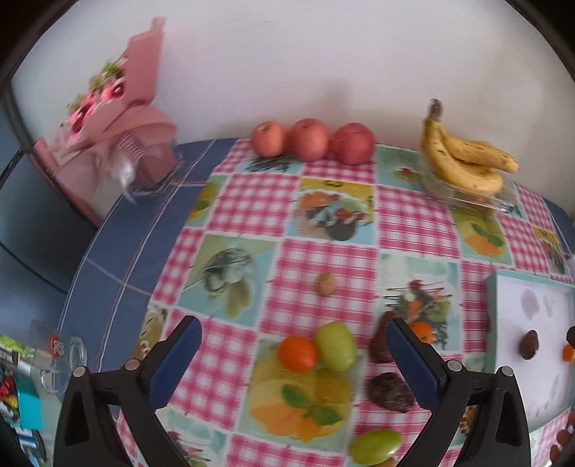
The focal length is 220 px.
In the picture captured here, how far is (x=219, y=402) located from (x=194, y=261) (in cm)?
19.1

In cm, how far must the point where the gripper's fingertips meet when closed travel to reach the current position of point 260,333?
12.2

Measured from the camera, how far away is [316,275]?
260 mm

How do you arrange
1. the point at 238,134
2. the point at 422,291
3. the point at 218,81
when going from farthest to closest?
the point at 238,134 > the point at 218,81 > the point at 422,291

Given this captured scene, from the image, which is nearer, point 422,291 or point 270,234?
point 422,291

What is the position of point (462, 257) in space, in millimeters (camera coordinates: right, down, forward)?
(234, 7, 236)

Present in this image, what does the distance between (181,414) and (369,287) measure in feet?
0.90

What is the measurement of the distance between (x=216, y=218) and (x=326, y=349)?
0.25 m

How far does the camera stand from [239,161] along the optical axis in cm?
39.6

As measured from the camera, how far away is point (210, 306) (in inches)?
10.06

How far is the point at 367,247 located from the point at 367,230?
0.03 m

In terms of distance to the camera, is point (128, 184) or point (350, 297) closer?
point (350, 297)

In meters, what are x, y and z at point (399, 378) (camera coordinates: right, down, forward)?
(0.103, 0.120, 0.167)

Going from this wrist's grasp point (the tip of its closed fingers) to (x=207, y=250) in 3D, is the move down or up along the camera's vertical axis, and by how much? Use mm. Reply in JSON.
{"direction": "up", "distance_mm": 38}

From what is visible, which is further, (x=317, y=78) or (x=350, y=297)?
(x=317, y=78)

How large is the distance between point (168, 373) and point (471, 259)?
34.3cm

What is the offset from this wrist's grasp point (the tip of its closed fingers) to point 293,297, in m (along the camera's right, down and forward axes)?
(0.003, 0.017, 0.120)

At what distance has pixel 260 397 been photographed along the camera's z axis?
196mm

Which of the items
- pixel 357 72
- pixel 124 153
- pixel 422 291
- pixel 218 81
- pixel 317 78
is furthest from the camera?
pixel 218 81

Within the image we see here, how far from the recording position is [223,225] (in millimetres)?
315

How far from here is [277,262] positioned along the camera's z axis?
276 mm

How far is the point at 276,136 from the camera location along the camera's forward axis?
35.2cm

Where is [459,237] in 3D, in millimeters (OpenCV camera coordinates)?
(242, -22, 250)

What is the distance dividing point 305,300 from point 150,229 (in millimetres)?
304

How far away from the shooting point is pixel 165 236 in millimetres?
326

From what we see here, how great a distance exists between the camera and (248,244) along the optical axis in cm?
29.4

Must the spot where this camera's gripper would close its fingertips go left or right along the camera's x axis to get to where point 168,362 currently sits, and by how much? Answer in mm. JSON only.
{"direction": "left", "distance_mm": 49}
